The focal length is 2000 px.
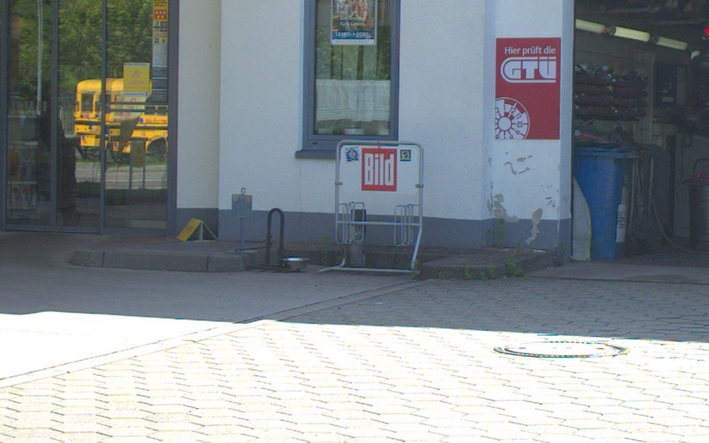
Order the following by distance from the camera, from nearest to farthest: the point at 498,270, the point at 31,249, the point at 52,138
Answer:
the point at 498,270, the point at 31,249, the point at 52,138

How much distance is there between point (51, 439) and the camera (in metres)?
8.04

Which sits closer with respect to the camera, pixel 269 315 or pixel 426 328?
pixel 426 328

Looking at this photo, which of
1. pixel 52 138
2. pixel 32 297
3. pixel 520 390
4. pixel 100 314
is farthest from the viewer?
pixel 52 138

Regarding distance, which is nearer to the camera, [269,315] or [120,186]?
[269,315]

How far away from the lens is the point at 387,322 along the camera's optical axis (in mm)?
12215

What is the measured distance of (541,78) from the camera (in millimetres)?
17858

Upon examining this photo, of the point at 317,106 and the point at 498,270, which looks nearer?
the point at 498,270

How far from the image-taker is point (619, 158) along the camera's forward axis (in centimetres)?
1843

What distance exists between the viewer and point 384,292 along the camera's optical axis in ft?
45.9

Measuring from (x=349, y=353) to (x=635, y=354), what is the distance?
1520mm

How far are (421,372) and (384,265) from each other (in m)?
6.59

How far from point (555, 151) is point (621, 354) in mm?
7374

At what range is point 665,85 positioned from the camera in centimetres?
2227

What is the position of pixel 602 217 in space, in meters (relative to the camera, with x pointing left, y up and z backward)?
(-2.27, 0.04, -18.35)

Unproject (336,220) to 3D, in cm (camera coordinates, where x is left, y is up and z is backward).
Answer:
(17, 1, -1837)

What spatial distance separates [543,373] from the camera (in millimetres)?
10015

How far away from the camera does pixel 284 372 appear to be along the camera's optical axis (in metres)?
9.85

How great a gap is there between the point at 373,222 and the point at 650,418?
29.1ft

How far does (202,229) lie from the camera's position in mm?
17971

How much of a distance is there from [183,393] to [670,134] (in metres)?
11.1

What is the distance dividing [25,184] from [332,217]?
18.9 ft

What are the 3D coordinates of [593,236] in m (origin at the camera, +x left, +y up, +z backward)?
(-2.20, -0.14, -18.38)
